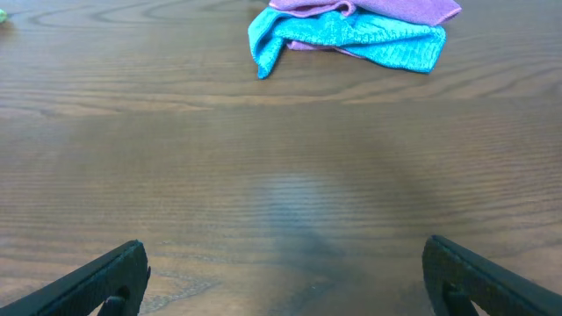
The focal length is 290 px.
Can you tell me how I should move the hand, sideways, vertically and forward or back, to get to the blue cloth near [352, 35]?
right by 3.3 inches, up by 2.5 inches and forward by 11.1 inches
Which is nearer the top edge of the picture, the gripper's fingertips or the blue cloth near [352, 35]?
the blue cloth near [352, 35]
